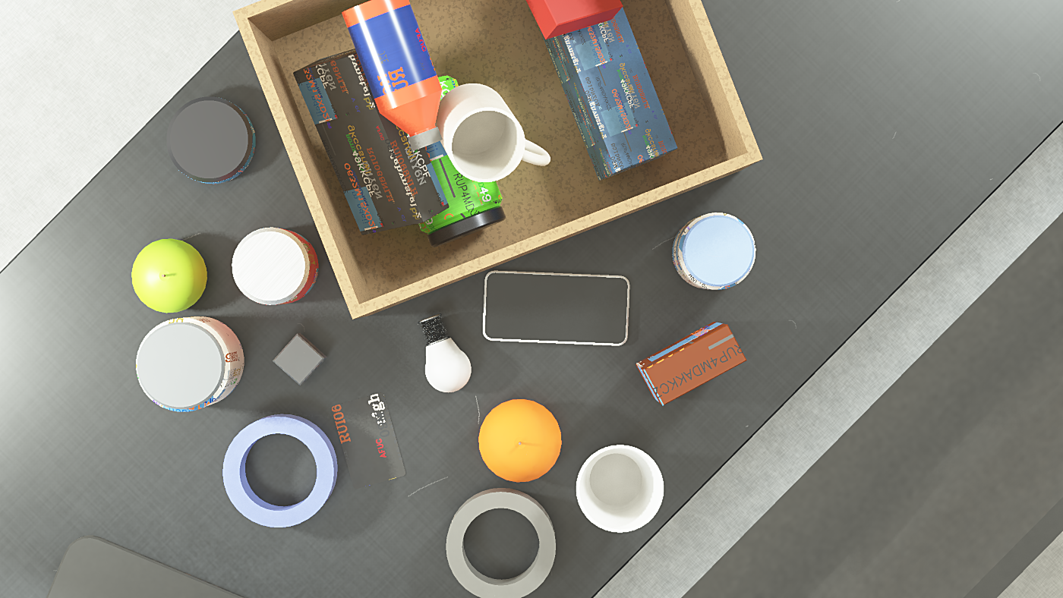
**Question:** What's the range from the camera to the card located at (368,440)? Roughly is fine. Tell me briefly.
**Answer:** 2.5m or so.

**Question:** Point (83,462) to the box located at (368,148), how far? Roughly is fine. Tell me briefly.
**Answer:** Approximately 0.4m.

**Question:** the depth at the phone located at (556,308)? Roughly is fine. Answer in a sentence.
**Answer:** That's 2.5m.

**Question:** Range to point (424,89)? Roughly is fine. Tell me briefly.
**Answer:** Roughly 2.3m from the viewpoint.

